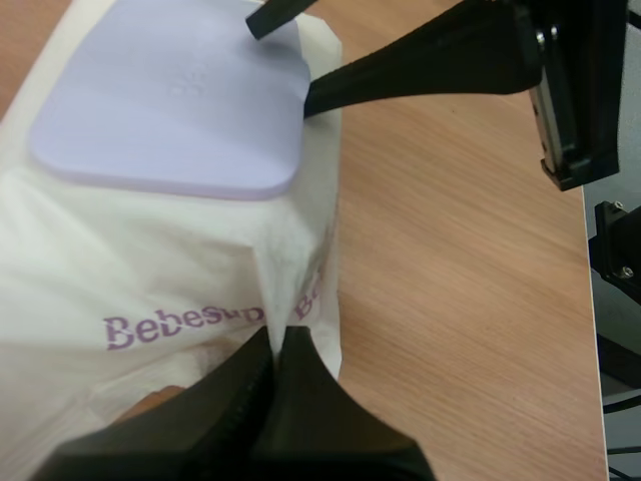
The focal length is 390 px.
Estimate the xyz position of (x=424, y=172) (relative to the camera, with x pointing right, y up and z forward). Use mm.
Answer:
(65, 45, 261)

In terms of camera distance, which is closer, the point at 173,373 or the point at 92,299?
the point at 92,299

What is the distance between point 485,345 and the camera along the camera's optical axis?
0.205 meters

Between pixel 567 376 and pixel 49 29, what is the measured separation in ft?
1.151

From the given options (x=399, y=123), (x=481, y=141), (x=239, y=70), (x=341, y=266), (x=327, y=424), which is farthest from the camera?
(x=481, y=141)

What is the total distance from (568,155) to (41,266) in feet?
0.593

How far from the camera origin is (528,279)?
0.791 feet

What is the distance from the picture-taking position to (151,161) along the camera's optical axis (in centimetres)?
11.7

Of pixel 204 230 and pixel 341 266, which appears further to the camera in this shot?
pixel 341 266

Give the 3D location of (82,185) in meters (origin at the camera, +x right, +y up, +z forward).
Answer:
(-0.073, 0.016, 0.115)

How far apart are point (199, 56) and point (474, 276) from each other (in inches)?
7.14

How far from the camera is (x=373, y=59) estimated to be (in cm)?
11.9

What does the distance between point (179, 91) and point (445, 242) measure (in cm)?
16.8

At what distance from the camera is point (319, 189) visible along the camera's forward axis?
0.490ft

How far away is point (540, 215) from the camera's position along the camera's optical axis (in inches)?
10.98

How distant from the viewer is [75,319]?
125mm

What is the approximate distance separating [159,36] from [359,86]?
0.075 meters

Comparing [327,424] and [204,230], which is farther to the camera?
[204,230]

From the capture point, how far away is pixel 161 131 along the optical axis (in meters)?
0.121

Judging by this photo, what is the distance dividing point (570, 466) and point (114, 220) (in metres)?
0.224

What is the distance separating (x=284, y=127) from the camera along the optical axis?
0.440 feet

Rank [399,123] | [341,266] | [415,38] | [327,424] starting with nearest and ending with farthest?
1. [327,424]
2. [415,38]
3. [341,266]
4. [399,123]

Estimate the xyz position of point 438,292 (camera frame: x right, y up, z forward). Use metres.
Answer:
(0.060, -0.029, 0.213)
